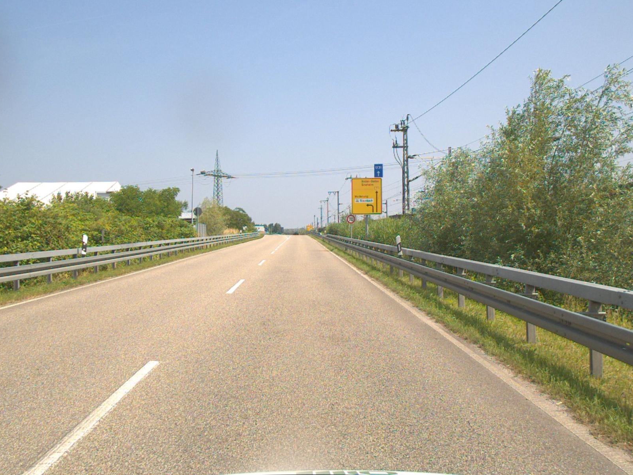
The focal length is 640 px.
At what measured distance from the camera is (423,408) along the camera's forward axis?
5.52m

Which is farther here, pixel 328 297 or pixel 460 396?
pixel 328 297

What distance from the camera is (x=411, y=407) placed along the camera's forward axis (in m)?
5.60

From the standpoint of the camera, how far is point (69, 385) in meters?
6.17

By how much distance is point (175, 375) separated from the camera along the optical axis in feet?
21.8

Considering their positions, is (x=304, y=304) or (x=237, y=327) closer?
(x=237, y=327)

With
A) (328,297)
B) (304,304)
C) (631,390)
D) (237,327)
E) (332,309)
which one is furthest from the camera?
(328,297)

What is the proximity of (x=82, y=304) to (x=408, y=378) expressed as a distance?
783cm

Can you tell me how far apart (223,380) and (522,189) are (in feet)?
35.0

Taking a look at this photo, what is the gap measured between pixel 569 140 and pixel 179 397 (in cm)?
1260

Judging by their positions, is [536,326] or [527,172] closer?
[536,326]

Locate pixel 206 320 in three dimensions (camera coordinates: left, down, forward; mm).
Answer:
(1792, 1280, 10408)

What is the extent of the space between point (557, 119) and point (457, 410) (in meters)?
12.3

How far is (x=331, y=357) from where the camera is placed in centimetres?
756

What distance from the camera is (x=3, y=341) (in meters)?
8.43

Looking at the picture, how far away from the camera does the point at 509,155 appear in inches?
586

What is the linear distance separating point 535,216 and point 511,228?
1305mm

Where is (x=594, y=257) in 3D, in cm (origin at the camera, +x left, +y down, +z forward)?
(-563, 39, 1296)

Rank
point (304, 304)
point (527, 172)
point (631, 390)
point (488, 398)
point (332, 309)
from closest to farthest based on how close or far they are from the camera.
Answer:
point (488, 398) < point (631, 390) < point (332, 309) < point (304, 304) < point (527, 172)

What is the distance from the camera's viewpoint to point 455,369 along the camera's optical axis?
6911 millimetres

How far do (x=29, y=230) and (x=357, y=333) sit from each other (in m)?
13.0

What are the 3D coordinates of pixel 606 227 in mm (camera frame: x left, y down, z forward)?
(-6192, -198, 13696)

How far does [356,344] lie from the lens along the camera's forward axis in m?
8.38
